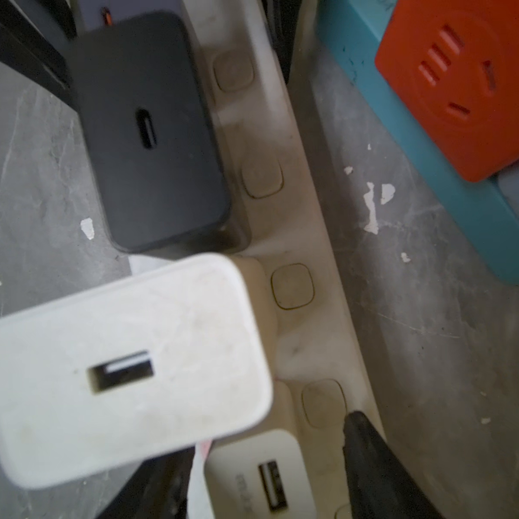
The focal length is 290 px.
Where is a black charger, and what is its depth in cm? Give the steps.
Position in the image: (151, 135)
Endpoints: (86, 144), (209, 113)
Size in the image = √((209 - 86)² + (144 - 113)²) = 127 px
Real size ≈ 2.8 cm
Depth = focal length · real size / size in the image = 290 · 2.8 / 127 = 6.4 cm
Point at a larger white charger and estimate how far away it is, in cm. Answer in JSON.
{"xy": [121, 373], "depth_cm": 5.5}
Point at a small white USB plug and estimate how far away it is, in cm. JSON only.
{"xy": [258, 483], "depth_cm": 7.5}
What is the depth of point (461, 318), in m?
0.14
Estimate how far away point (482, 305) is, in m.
0.14
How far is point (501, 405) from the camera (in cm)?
13.3
